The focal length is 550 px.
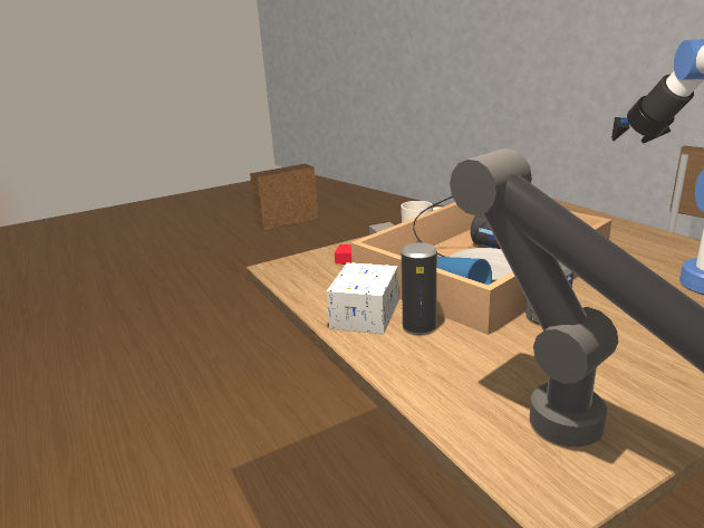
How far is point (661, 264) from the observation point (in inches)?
40.70

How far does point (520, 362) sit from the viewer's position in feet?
2.517

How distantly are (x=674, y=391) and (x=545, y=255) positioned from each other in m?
0.279

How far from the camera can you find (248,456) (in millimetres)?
1973

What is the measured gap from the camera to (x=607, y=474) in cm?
57.3

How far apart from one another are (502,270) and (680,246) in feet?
1.272

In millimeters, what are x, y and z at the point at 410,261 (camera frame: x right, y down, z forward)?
(84, -3, 800)

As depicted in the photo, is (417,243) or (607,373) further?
(417,243)

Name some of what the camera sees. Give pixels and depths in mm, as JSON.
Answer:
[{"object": "can", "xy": [418, 287], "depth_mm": 812}, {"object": "box", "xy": [363, 297], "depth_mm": 838}]

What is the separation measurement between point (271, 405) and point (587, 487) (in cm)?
179.2

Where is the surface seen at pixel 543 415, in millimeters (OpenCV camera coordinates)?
(214, 169, 616)

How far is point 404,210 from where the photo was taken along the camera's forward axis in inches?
46.38

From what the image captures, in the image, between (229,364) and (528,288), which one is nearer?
(528,288)

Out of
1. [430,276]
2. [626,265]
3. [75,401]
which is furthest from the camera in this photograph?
[75,401]

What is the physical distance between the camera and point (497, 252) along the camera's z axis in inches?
42.03

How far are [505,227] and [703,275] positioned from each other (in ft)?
1.692

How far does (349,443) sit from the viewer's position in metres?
2.002

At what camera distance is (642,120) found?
1.158 m
